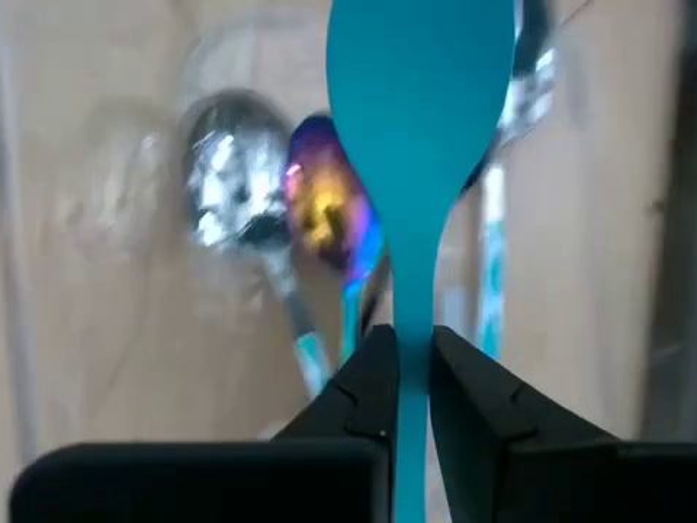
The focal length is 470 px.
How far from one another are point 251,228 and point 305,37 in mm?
71

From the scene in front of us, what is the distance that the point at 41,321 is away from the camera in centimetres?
15.3

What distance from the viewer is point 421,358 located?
96mm

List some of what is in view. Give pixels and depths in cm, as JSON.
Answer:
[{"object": "teal spoon", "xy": [420, 87], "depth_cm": 9.0}]

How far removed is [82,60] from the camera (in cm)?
15.5

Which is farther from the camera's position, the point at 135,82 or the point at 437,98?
the point at 135,82

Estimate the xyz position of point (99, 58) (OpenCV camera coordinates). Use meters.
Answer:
(-0.082, -0.067, 0.156)

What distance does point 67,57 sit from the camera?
0.155 meters

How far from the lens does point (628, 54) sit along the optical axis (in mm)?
176

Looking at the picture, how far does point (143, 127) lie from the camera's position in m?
0.157

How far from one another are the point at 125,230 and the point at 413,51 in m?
0.113

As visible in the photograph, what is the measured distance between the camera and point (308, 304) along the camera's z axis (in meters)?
0.162

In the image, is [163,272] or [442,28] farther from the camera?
[163,272]

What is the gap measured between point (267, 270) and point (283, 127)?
4.9cm

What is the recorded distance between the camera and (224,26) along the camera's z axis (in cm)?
16.0

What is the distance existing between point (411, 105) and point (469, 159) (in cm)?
1.6

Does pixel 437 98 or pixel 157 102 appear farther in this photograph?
pixel 157 102

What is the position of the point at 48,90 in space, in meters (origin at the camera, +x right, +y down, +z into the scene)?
(-0.097, -0.055, 0.154)
